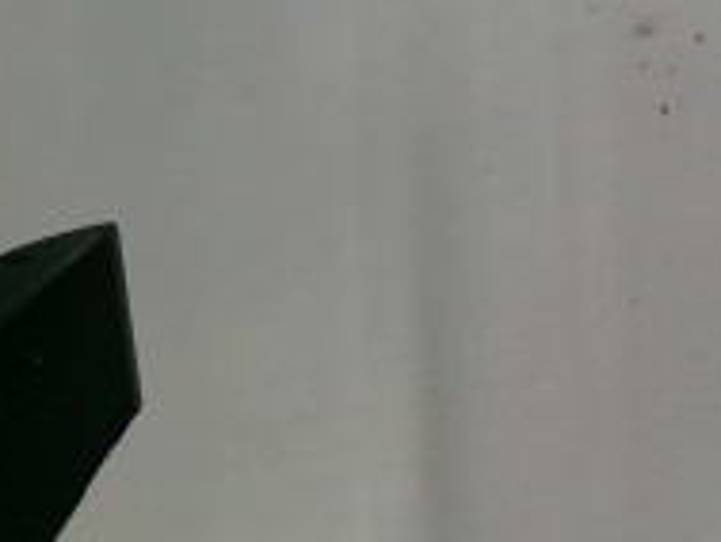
For pixel [375, 143] versus pixel [74, 391], the deeper object is pixel [375, 143].
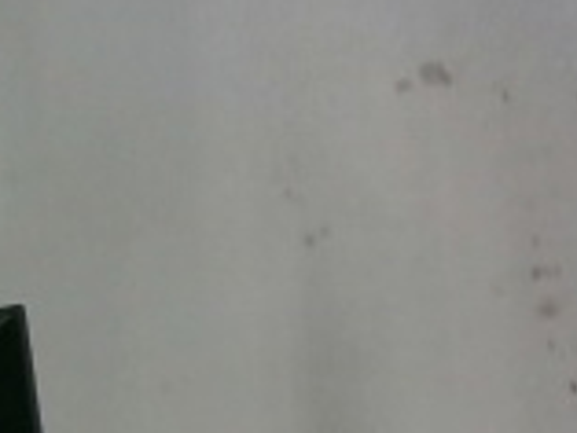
For pixel [90, 423] versus pixel [9, 332], the deeper object is pixel [90, 423].
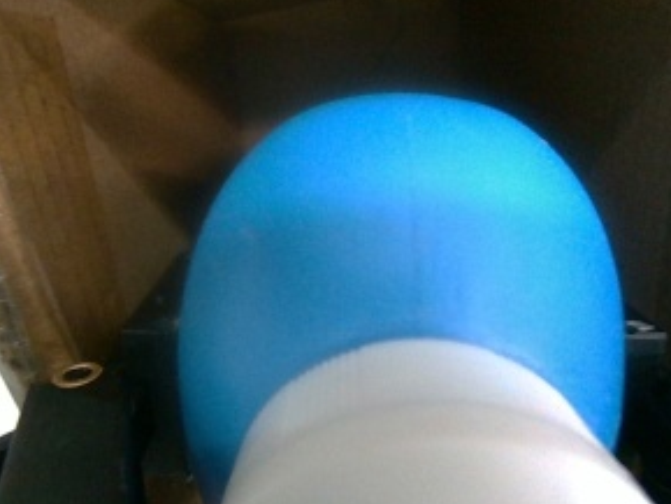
For pixel [305, 286] versus pixel [221, 68], the deeper object is pixel [221, 68].
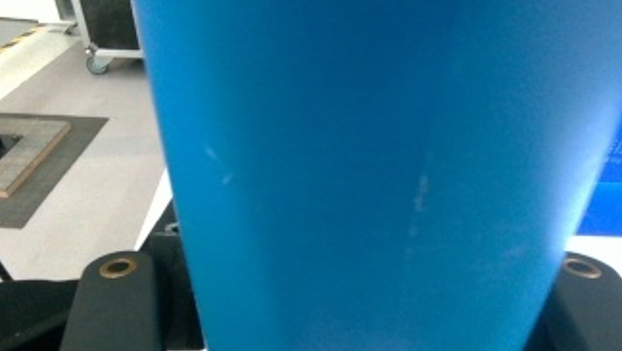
For pixel [137, 169] versus pixel [384, 46], the deeper object is pixel [137, 169].
